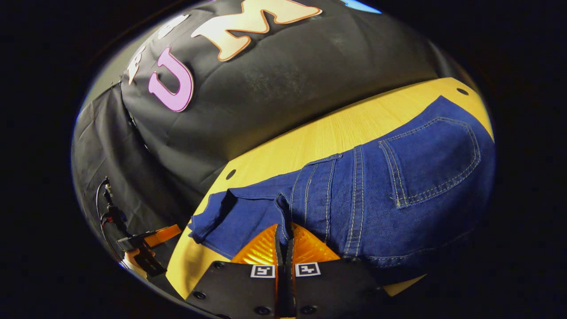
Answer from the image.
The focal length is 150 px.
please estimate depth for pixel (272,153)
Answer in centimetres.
The camera is 44.2 centimetres from pixel (272,153).
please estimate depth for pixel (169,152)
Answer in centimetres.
The camera is 63.5 centimetres from pixel (169,152).
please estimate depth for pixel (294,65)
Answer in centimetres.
The camera is 30.8 centimetres from pixel (294,65).
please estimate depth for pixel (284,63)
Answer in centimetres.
The camera is 30.5 centimetres from pixel (284,63).
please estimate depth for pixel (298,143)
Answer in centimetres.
The camera is 38.6 centimetres from pixel (298,143).
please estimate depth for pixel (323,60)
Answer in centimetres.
The camera is 28.0 centimetres from pixel (323,60).
